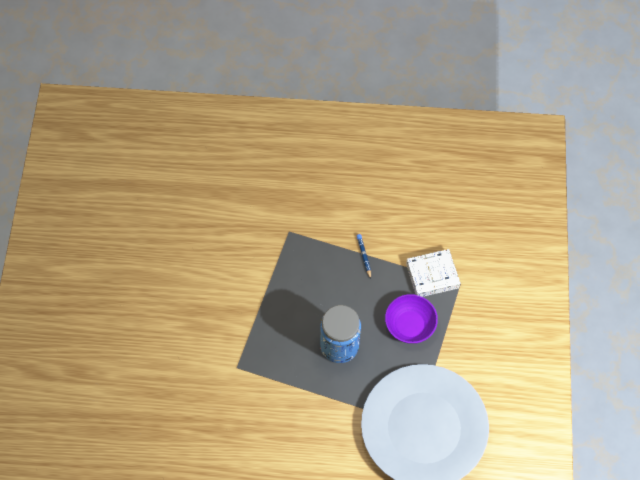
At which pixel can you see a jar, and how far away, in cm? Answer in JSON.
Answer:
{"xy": [340, 334], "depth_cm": 228.4}

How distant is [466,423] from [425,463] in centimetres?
11.5

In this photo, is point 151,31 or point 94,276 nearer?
point 94,276

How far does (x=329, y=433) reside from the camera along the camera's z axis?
7.667 feet

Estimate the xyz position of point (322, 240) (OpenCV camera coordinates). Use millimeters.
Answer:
(5, 1, 2518)

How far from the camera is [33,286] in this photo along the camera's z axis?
2470 millimetres

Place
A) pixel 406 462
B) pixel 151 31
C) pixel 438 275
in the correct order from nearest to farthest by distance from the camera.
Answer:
pixel 406 462, pixel 438 275, pixel 151 31

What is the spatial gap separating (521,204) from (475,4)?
1.14 metres

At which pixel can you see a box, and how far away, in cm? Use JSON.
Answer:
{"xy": [433, 273], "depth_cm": 245.4}

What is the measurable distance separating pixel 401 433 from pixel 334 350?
0.21 meters

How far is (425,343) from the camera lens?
7.930 feet

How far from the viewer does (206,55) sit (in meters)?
3.44

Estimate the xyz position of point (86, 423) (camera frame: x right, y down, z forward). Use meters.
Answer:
(-0.461, 0.363, 2.344)

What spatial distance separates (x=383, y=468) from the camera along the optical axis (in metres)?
2.28

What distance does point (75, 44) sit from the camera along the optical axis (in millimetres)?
3451

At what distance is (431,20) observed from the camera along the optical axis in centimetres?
349.1

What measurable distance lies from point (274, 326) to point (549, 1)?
1.60m

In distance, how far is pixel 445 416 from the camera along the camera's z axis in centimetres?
234.7

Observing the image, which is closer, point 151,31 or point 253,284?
point 253,284
